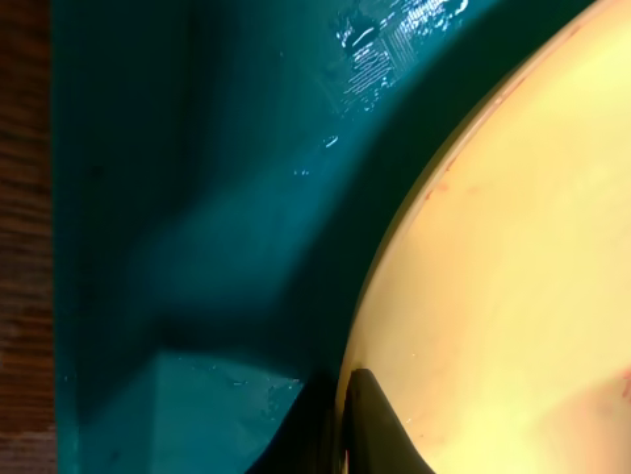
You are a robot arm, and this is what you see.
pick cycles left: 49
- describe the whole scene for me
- A close-up from a wrist or hand-held camera shows a pale, round-edged object over a teal, tray-like surface with shiny marks on it. Two dark gripper fingertips come in from the bottom, right at the object's edge. A strip of brown wood grain runs down the left side.
- Is the tray floor near column 182, row 198 out past 11 centimetres from the camera? Return JSON.
- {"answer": false}
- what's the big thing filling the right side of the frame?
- It's a pale, cream-yellow object with a smooth curved edge, maybe a plate or bowl.
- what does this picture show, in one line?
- Dark gripper tips at the rim of a pale curved object, with a glossy teal surface under it and brown wood at the left.
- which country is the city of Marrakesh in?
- Morocco
- What's the z-distance of pixel column 207, row 371 from the camera, in centimetres? Return JSON.
- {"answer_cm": 9.6}
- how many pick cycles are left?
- There are 49 pick cycles left.
